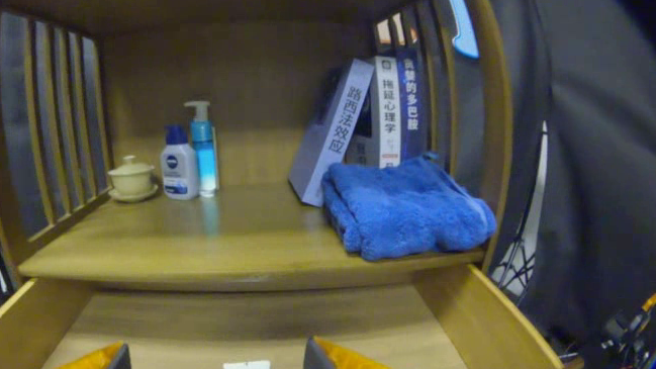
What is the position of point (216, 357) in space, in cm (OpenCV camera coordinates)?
(-10.8, 21.4, 29.7)

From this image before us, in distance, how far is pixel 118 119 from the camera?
52.2cm

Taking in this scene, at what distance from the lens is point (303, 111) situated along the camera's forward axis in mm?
612

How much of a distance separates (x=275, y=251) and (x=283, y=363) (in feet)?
0.463

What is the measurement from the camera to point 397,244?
1.034 feet

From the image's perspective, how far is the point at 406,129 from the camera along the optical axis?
482 mm

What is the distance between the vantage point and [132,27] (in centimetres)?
46.1

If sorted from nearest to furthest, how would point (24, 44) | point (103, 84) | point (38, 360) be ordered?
point (38, 360) → point (24, 44) → point (103, 84)

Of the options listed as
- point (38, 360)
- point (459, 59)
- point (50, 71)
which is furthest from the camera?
point (459, 59)

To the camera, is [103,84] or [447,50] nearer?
[447,50]

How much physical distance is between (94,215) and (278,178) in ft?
1.123

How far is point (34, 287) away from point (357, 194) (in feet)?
1.237

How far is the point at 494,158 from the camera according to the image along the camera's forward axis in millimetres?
336

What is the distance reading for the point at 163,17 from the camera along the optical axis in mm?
450

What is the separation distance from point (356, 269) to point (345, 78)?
0.311 meters

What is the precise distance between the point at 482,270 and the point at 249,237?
28.0 cm

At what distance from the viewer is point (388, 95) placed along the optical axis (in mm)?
467

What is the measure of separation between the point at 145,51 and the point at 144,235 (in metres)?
0.414

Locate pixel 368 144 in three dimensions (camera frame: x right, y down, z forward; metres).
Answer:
(0.066, -0.073, 0.520)

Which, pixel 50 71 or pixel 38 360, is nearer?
pixel 38 360

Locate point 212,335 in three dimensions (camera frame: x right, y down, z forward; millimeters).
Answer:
(-126, 203, 333)

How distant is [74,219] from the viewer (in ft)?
1.210
